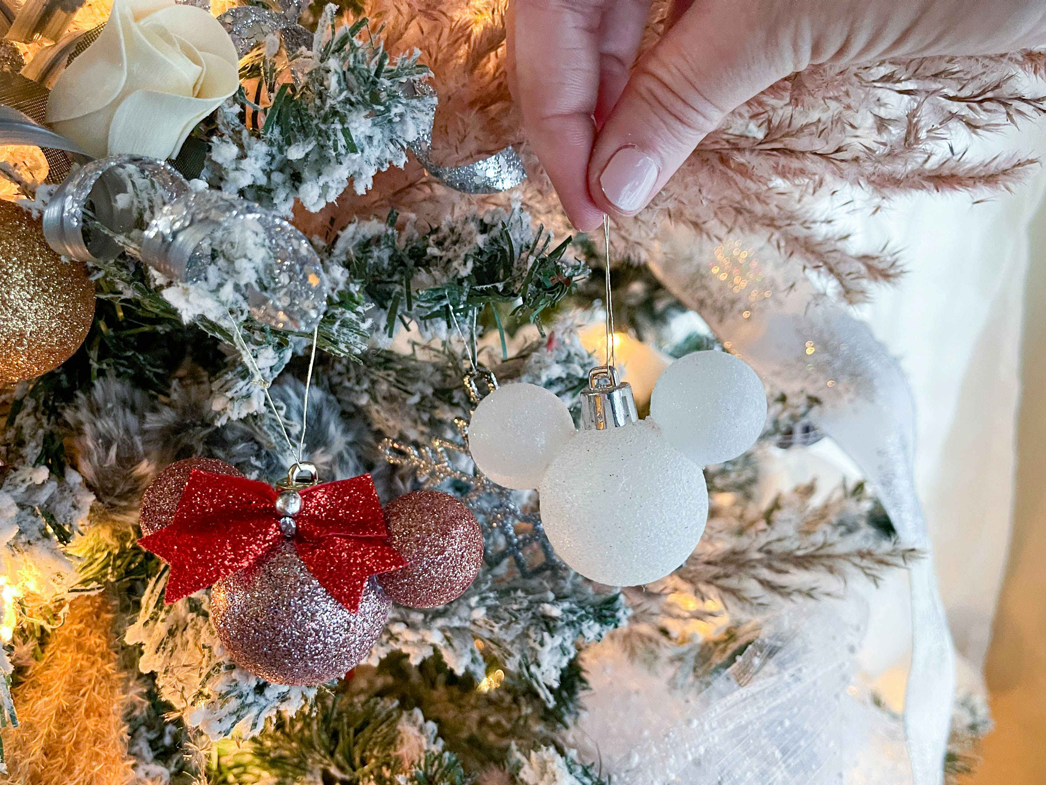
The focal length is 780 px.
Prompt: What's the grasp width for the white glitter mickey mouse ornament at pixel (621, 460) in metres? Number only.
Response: 0.065

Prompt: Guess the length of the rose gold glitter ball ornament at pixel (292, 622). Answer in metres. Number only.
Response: 0.039

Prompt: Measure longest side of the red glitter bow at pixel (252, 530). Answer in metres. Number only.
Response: 0.057

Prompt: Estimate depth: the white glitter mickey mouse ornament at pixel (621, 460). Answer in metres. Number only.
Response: 0.175

